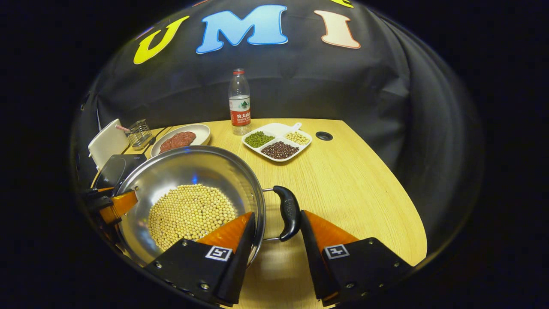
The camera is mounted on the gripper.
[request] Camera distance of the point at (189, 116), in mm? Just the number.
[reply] 475
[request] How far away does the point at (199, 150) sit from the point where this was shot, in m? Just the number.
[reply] 0.214
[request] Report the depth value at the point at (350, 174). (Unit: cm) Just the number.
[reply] 26.0
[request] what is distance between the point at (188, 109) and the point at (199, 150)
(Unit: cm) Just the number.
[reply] 39.3
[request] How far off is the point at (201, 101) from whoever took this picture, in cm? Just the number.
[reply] 44.0
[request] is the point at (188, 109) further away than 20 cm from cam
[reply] yep
